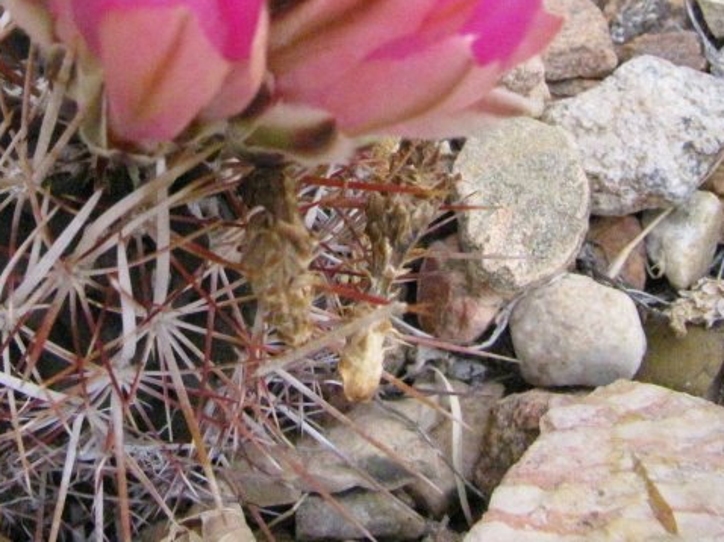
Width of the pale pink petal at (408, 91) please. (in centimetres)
0.9 cm.
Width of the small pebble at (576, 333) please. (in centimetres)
2.3 cm.
